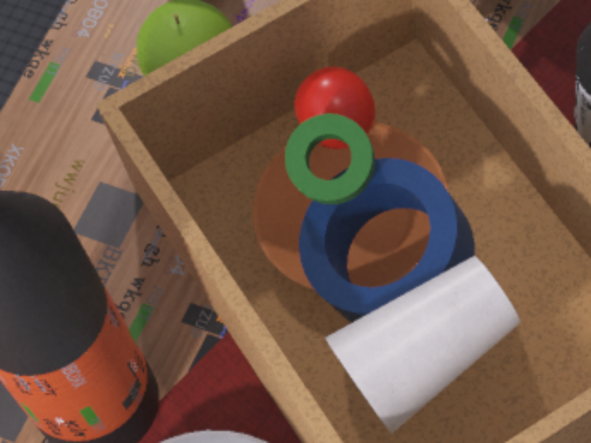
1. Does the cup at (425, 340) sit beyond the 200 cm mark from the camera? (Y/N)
N
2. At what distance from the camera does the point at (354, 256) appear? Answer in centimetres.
approx. 122 cm
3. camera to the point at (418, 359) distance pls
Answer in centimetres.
approx. 106 cm
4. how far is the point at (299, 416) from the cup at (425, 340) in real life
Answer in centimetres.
approx. 9 cm
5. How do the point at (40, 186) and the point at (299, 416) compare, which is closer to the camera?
the point at (299, 416)
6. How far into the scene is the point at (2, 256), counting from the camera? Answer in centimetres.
approx. 96 cm
